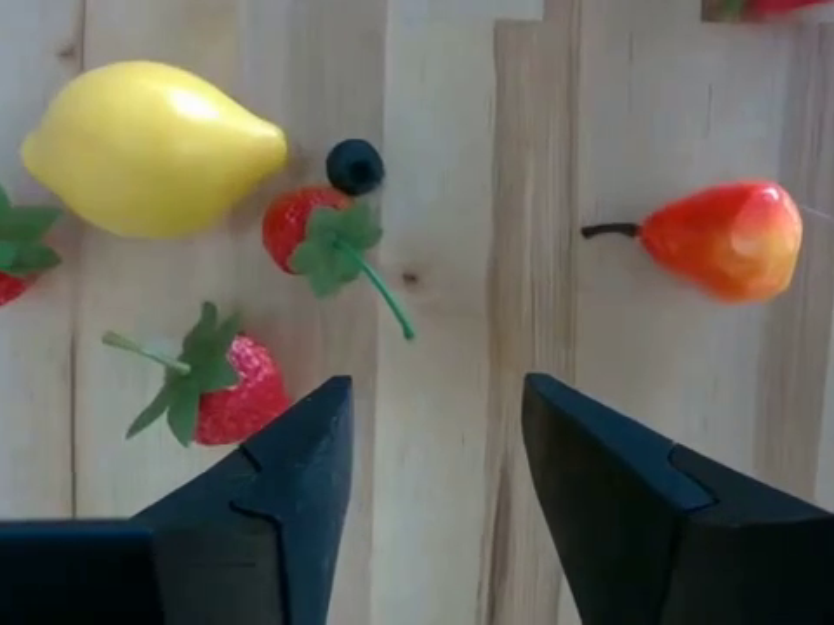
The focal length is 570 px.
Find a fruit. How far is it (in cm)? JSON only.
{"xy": [146, 148], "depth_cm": 13.2}
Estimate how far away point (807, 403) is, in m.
0.17
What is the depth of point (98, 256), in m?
0.17
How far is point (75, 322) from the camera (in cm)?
17.2
